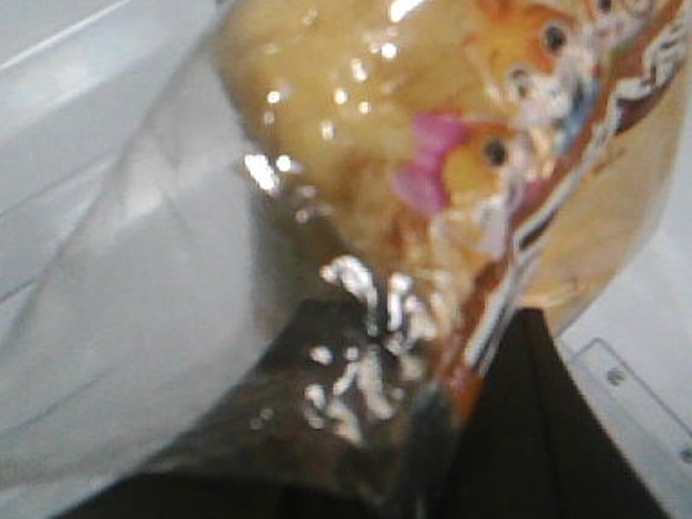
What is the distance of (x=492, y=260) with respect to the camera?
0.10 metres

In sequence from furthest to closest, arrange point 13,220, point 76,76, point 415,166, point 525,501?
point 76,76, point 13,220, point 415,166, point 525,501

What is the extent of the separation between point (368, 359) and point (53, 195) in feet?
1.39

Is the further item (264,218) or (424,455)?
(264,218)

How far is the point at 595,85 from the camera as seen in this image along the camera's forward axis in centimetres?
11.9

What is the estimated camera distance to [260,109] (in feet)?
0.38

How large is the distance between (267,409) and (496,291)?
0.03 m

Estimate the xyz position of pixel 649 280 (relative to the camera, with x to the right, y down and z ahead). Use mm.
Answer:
(152, 11, 435)

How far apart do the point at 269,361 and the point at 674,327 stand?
0.37 m

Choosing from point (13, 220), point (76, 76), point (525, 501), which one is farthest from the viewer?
point (76, 76)

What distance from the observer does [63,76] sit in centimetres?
51.3

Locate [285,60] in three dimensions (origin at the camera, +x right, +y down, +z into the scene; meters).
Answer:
(-0.008, -0.027, 0.118)

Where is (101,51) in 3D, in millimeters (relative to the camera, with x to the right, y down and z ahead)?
(-141, -121, 519)

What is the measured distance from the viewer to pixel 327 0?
0.13m

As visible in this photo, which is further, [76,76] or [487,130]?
[76,76]

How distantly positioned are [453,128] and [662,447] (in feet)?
1.11

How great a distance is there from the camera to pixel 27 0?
538 mm

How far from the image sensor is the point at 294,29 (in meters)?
0.12

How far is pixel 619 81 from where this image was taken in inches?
4.89

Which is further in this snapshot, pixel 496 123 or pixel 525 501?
pixel 496 123

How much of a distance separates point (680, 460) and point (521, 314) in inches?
12.77

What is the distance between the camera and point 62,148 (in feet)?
1.62

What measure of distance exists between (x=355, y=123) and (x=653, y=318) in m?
0.36
